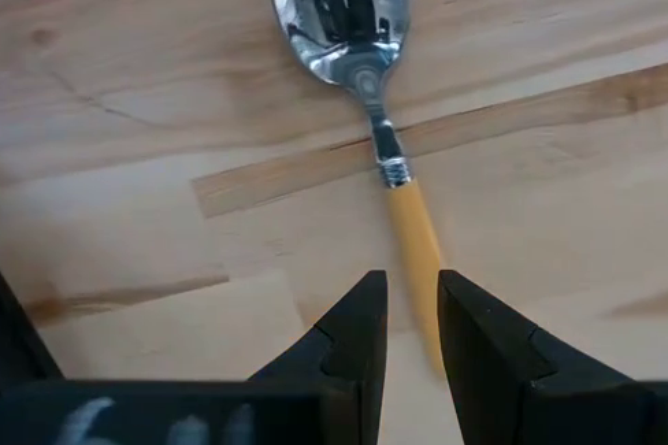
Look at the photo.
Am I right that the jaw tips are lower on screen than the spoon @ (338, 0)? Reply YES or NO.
YES

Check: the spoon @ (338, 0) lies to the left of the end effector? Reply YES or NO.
YES

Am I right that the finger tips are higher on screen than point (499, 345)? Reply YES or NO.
YES

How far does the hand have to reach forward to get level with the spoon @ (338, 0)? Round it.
About 7 centimetres

